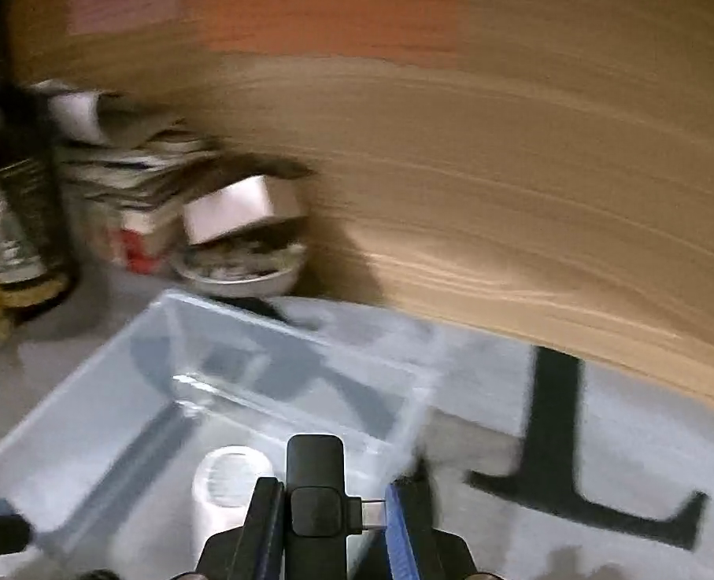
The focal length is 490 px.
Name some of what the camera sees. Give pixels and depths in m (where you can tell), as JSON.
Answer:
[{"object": "clear plastic bin", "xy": [92, 422]}, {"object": "grey mat", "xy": [643, 422], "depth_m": 0.299}, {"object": "small black dongle", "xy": [314, 517], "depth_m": 0.108}]

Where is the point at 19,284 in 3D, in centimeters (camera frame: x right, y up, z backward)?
(-25.4, 1.5, -30.7)

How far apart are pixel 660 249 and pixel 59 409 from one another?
41.8cm

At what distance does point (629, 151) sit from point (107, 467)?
1.354ft

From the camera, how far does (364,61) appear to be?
1.148 feet

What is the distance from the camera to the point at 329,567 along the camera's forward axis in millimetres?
102

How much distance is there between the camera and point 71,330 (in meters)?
0.337

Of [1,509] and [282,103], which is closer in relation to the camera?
[1,509]

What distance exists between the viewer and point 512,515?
0.245 meters

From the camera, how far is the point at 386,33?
33.3 cm

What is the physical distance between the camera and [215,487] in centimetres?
20.6

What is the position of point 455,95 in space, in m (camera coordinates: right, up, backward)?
(0.074, 0.148, -0.341)

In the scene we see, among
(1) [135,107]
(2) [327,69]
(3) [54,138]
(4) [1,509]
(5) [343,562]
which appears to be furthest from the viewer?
(1) [135,107]

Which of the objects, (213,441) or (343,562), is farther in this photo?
(213,441)

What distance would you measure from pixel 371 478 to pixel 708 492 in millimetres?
243

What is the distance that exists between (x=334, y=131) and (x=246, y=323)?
201 millimetres

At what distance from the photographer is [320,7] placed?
1.103 ft

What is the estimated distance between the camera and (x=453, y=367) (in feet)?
1.130
